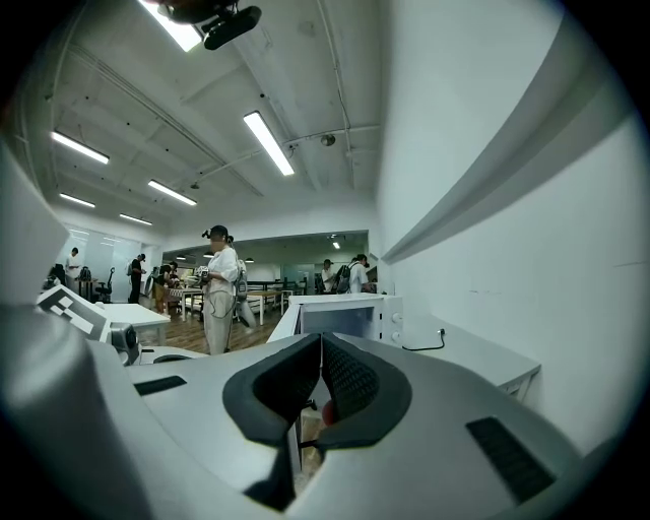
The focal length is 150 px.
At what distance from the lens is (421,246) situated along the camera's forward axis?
1.324 meters

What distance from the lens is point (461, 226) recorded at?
71.6cm

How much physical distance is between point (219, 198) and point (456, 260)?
5387 mm

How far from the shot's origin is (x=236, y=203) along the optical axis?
3939 mm

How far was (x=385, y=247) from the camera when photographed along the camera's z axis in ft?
7.804

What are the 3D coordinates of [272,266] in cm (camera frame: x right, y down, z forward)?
(-170.7, 36.6, 496.4)

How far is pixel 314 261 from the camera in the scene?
190.49 inches

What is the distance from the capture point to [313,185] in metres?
3.453

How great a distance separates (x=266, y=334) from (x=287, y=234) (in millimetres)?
2210

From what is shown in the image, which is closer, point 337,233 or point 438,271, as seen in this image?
point 438,271

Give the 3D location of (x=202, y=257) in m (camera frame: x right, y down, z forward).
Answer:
(-4.627, 0.071, 4.980)

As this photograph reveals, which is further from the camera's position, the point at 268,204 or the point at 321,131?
the point at 268,204

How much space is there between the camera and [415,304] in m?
1.507

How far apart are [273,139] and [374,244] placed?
2543mm

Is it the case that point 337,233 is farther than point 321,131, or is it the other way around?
point 337,233

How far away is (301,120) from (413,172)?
1.848 meters

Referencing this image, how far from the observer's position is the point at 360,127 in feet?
5.488
